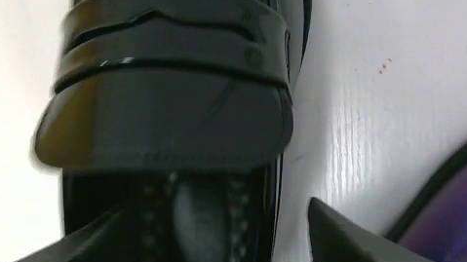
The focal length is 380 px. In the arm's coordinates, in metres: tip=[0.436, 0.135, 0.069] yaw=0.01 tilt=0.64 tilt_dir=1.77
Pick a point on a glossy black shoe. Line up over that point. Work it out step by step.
Glossy black shoe: pixel (168, 118)
Where the gripper would land: (237, 163)
Gap right in the picture ≈ -0.012 m
Gap up in the picture ≈ 0.039 m
Picture right, in the arm's axes = (cos(yaw), sin(yaw)) = (cos(0.01), sin(0.01)) = (1.000, 0.010)
Picture up, in the arm's axes = (-sin(yaw), cos(yaw)) = (-0.010, 1.000)
Move = gap right × picture right + gap up × picture up = -0.012 × (1.000, 0.010) + 0.039 × (-0.010, 1.000) = (-0.012, 0.039) m
Target = tip + move = (0.436, 0.135) + (-0.012, 0.039) = (0.424, 0.174) m
Distance to move = √((-0.012)² + 0.039²) = 0.041 m
Lined up before the move (within 0.02 m)? 0.041 ≥ 0.02, so no
